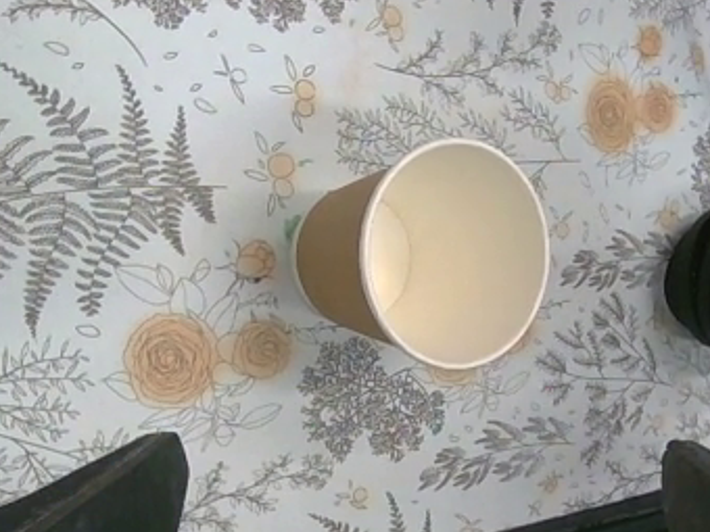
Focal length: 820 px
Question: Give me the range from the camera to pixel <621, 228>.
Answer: about 48.4 cm

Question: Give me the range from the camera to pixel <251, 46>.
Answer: about 37.2 cm

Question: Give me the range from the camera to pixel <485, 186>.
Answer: about 33.9 cm

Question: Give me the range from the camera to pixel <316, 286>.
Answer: about 35.3 cm

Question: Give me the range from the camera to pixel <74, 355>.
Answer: about 33.4 cm

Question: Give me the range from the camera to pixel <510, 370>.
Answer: about 44.4 cm

